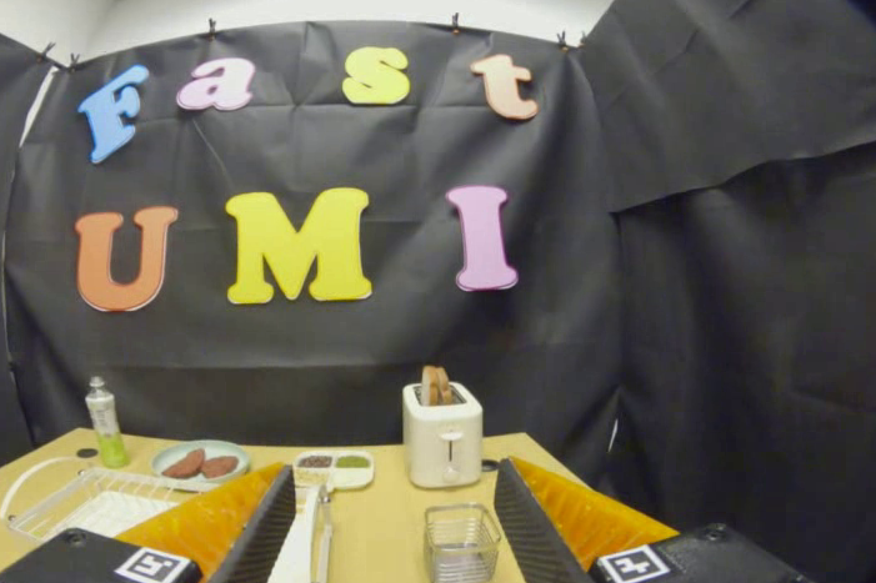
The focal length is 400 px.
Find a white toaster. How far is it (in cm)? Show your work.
Pixel: (439, 425)
Endpoints: (403, 437), (481, 433)
Apparent size = √((481 − 403)² + (437 − 433)²) = 78 px
Real size ≈ 12.9 cm
Depth = focal length × real size ÷ apparent size = 400 × 12.9 ÷ 78 = 66.2 cm
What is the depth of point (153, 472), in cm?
60.3
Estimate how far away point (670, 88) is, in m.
0.643
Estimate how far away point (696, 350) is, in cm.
71.8
